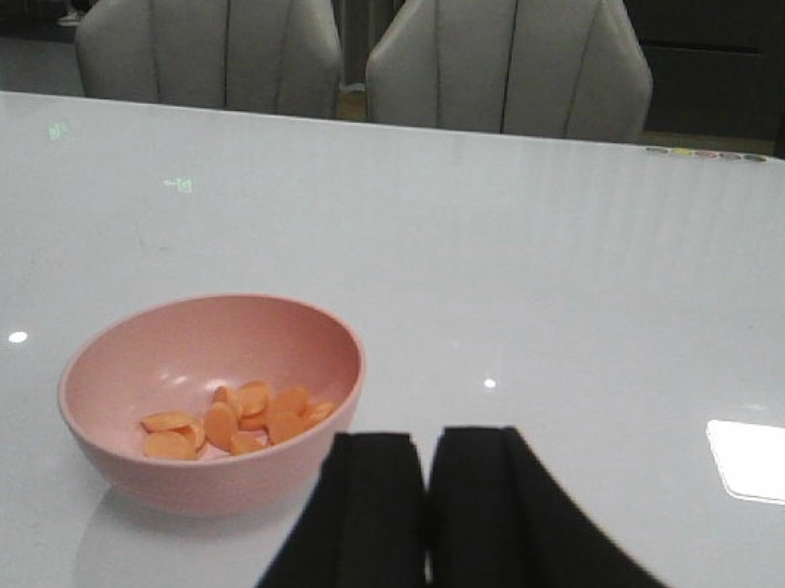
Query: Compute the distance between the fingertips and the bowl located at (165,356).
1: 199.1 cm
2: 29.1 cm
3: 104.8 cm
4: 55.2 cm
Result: 2: 29.1 cm
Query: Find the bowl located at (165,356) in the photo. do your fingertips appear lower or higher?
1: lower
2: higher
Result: 1: lower
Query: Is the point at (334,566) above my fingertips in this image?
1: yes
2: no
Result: 2: no
